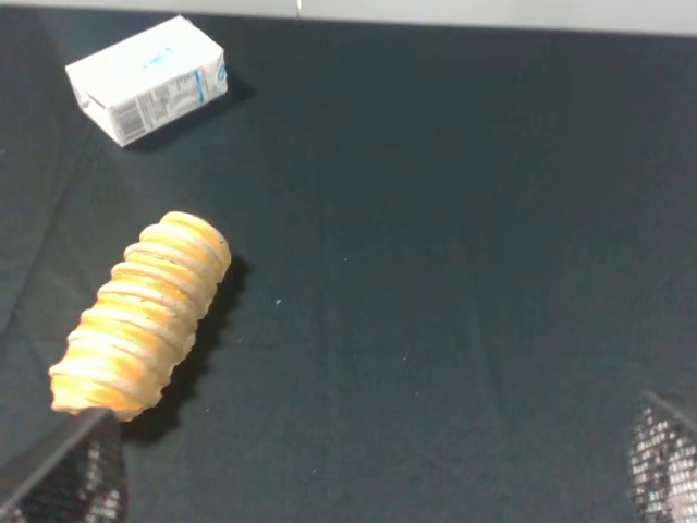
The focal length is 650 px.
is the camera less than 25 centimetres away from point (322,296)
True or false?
false
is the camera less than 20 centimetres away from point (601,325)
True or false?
false
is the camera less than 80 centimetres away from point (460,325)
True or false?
true
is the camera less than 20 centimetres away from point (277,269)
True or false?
false
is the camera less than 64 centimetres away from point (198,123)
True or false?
true
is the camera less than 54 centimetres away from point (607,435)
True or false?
true
